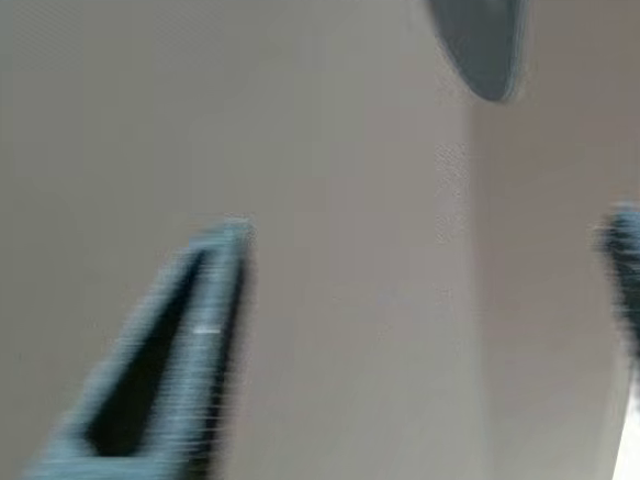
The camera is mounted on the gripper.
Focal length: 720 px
Question: Which object lies further away from the lens, point (619, 120) or point (67, 176)?
Answer: point (619, 120)

Question: depth from camera for point (344, 279)
In centimeters, please. Number only.
Answer: 34.8

Question: Work out how far point (603, 125) is from point (27, 250). In centimeters, please. Number only.
Answer: 26.8

Question: What's the depth to point (603, 125), in centimeters? Number only.
Answer: 34.7

